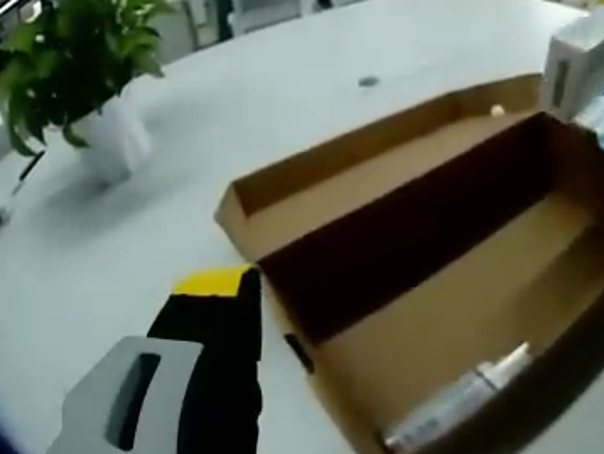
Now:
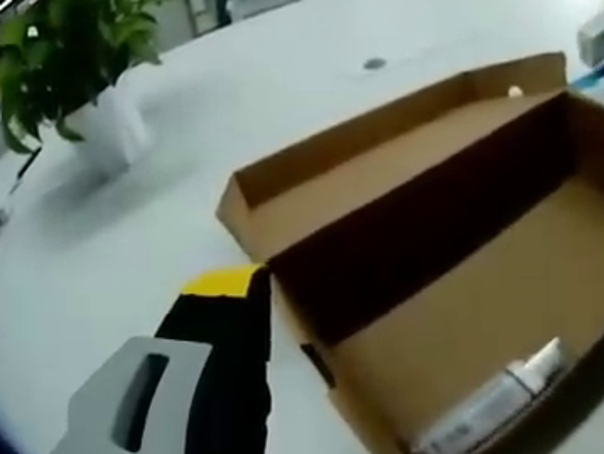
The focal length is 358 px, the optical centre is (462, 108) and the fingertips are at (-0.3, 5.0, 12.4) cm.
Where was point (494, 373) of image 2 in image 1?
[465, 373]
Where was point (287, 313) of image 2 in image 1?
[277, 312]
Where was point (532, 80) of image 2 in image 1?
[514, 99]
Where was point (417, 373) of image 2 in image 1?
[394, 371]
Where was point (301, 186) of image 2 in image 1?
[295, 195]
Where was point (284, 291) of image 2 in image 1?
[274, 291]
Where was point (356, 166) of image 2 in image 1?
[348, 177]
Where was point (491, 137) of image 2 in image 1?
[471, 153]
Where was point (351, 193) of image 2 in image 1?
[341, 201]
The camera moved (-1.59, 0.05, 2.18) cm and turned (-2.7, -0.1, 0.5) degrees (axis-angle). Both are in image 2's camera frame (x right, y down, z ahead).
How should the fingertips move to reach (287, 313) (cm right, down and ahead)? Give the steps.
Same point in image 1: (277, 312)
Lens distortion: too large to triangulate
Depth ≈ 15.3 cm
Right of the camera ≈ -9.4 cm
Down from the camera ≈ 11.0 cm
Offset = (right, down, depth) - fingertips = (-9.4, 11.0, 15.3) - (-0.3, 5.0, 12.4) = (-9.1, 6.0, 2.9) cm
If I closed now, would that point be between the fingertips? no
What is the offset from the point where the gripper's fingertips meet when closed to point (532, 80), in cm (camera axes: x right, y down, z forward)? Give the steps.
Same point in image 1: (514, 99)
Lens distortion: too large to triangulate
Depth ≈ 36.8 cm
Right of the camera ≈ 7.3 cm
Down from the camera ≈ -3.0 cm
Offset = (right, down, depth) - fingertips = (7.3, -3.0, 36.8) - (-0.3, 5.0, 12.4) = (7.6, -8.0, 24.4) cm
If I closed now, would that point be between the fingertips? no
